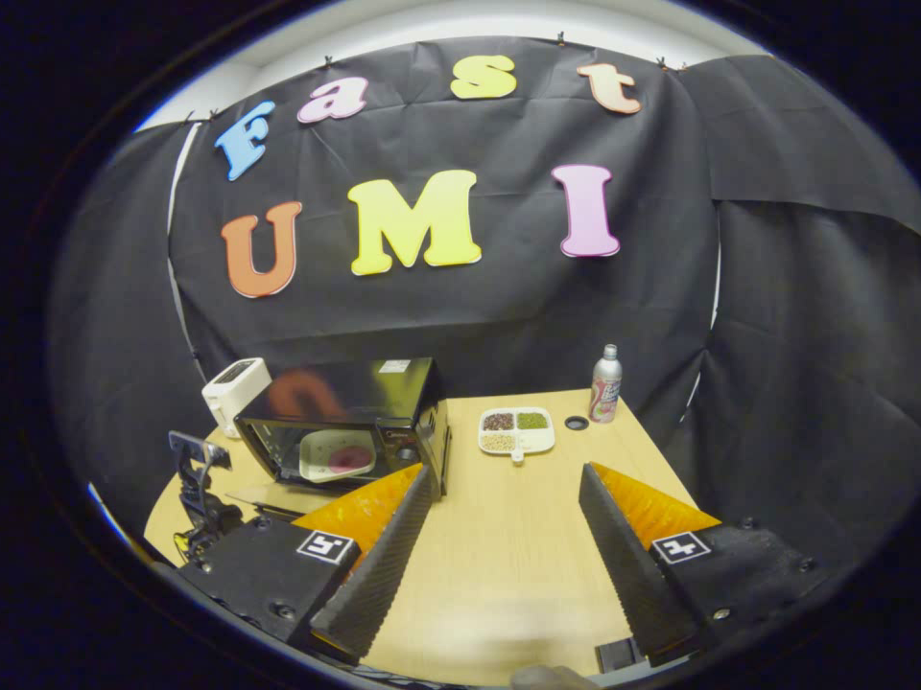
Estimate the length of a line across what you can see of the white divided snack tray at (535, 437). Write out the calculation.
True size ≈ 15.7 cm
Edge pixels: (479, 431), (553, 431)
Apparent size = 553 - 479 = 74 px
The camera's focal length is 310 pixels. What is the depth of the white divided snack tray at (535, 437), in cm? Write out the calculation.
Distance = focal length * true size / apparent size = 310 * 15.7 / 74 = 65.8 cm
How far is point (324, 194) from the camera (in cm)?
64.8
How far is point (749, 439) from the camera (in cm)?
63.9
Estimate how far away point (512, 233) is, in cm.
72.8
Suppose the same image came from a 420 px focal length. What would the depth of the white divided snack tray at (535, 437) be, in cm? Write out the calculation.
Distance = focal length * true size / apparent size = 420 * 15.7 / 74 = 89.1 cm
